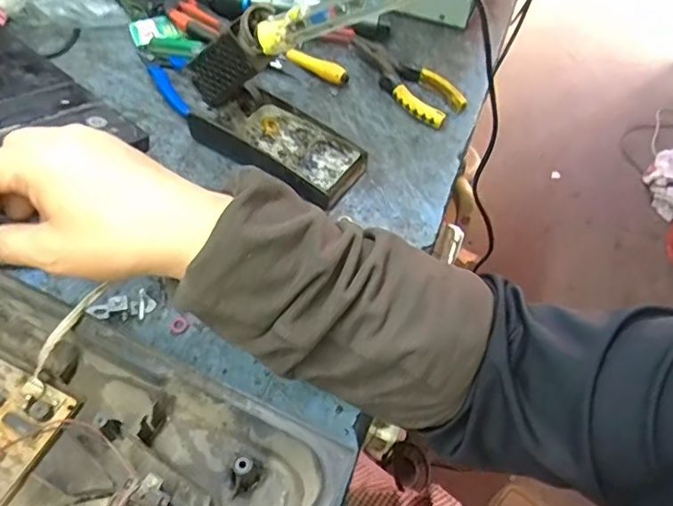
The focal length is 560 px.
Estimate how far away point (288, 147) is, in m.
0.503
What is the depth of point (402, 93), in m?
0.583
